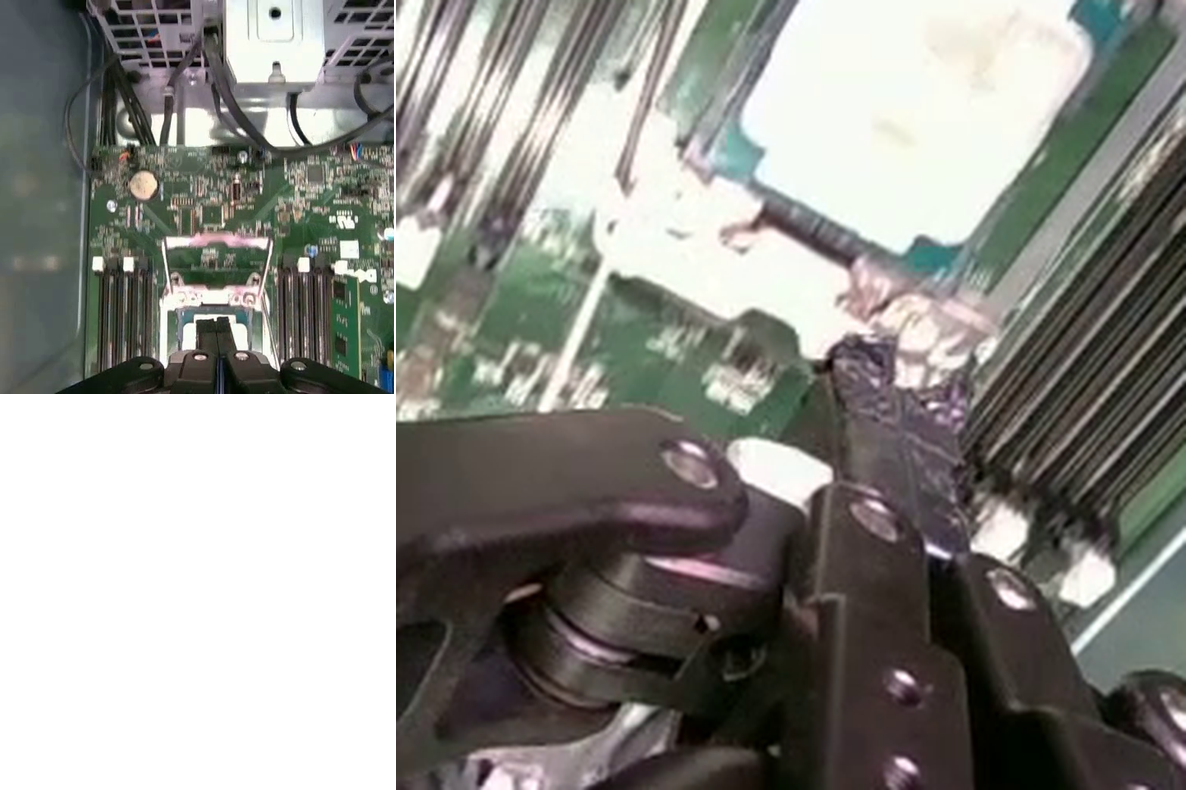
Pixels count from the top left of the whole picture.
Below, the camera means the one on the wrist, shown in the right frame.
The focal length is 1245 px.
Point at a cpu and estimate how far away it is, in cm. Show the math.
Pixel: (910, 54)
Endpoints: (799, 3), (1033, 154)
Apparent span = √((1033 − 799)² + (154 − 3)²) = 278 px
Real span ≈ 4.3 cm
Depth = focal length × real span ÷ apparent span = 1245 × 4.3 ÷ 278 = 19.3 cm
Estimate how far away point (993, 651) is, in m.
0.114
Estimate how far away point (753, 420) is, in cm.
23.5
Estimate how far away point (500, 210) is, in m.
0.208
